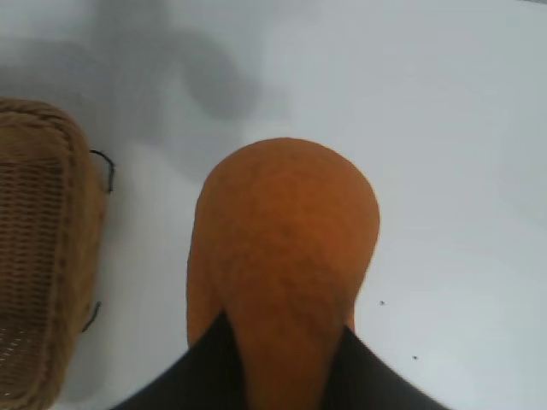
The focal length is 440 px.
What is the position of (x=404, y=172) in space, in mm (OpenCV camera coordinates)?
(97, -18, 333)

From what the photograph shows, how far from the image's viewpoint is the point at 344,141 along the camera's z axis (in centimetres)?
33.9

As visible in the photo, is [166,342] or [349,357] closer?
[349,357]

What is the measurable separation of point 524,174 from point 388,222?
4.06 inches

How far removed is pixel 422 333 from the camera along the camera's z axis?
32.6 centimetres

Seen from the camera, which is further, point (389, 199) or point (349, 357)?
point (389, 199)

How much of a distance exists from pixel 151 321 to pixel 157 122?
16.0 centimetres

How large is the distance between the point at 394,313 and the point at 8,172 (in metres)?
0.324

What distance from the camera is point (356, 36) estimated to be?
341 millimetres

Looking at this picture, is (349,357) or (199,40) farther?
(199,40)

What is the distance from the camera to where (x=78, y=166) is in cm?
28.0

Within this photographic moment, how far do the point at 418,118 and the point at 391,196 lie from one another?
6.2 cm

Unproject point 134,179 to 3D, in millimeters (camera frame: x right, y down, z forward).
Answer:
(-115, -13, 356)

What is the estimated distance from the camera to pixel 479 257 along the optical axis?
12.76 inches

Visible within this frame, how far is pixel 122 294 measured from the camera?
0.353m

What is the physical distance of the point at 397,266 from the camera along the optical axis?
33.0cm

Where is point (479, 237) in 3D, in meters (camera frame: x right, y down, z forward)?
(0.150, 0.031, 0.325)

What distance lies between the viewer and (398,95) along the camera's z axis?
0.336m

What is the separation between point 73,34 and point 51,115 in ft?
0.393

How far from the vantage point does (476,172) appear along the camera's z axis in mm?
327
